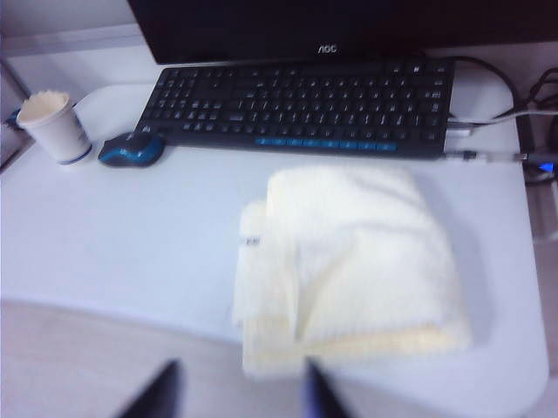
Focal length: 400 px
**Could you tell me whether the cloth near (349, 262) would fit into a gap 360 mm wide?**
Yes.

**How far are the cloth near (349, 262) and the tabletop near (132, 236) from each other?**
Approximately 278 mm.

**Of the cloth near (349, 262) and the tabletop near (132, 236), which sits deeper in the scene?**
The tabletop.

